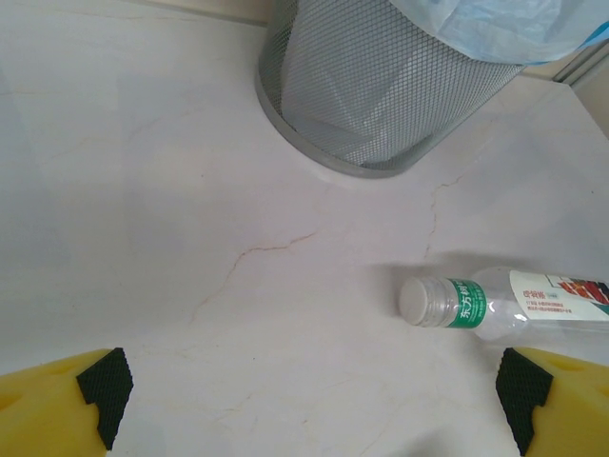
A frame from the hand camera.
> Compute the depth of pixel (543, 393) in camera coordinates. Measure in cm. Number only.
7.7
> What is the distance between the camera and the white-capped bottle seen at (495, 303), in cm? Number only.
29.5
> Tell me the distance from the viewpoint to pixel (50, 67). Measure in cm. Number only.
31.1
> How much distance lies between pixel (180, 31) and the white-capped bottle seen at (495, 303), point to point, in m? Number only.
0.398
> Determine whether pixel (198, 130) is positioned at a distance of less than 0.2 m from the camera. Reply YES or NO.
NO
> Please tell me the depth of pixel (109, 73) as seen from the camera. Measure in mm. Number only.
330
